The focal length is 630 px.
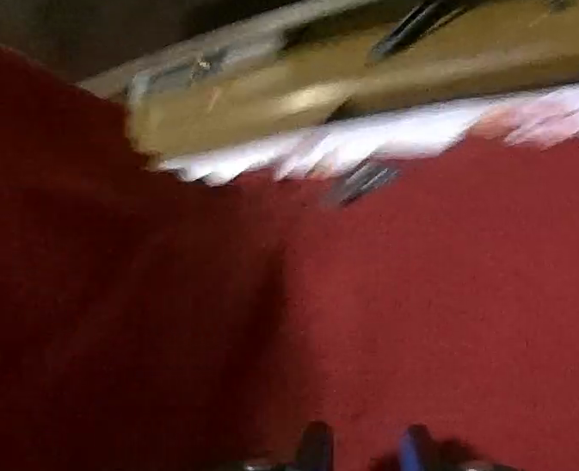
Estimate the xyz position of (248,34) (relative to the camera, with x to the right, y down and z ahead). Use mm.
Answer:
(-61, -280, 861)

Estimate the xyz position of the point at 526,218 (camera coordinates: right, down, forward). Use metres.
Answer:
(0.089, -0.007, 0.231)

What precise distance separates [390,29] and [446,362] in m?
0.662

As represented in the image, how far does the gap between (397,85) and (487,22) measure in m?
0.152

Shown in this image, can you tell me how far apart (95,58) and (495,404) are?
0.934m

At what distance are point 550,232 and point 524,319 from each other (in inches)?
1.74

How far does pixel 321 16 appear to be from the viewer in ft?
2.677

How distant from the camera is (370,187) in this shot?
0.294m

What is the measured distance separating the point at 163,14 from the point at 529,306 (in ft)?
2.650

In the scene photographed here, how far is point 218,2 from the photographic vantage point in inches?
33.16

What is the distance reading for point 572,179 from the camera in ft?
0.786

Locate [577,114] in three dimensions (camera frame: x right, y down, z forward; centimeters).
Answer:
(13.7, -6.1, 28.3)

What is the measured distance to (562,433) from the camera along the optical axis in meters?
0.155

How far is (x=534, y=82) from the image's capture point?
0.578 m

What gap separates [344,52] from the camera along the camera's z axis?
786 mm

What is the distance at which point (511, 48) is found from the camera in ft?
2.000

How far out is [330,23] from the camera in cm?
84.1
